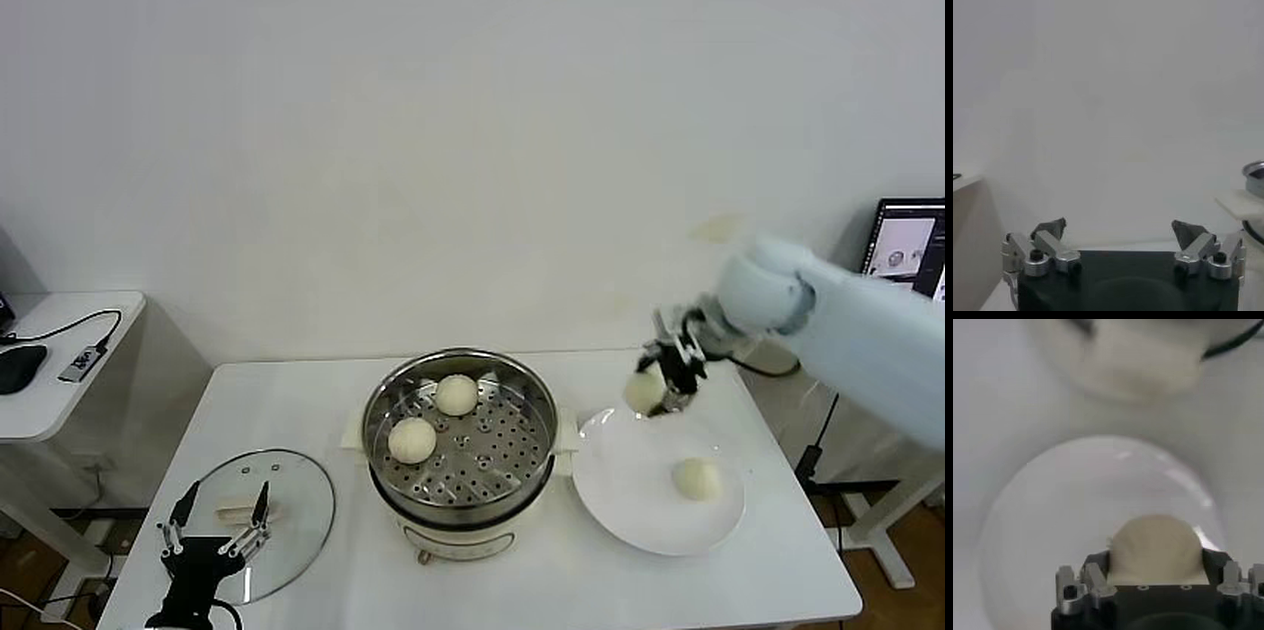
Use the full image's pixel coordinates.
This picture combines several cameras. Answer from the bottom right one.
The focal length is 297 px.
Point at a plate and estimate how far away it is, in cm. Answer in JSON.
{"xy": [1034, 526], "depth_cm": 36.6}
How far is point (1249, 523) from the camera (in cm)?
45.1
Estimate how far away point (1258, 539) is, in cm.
45.5
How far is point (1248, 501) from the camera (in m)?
0.452
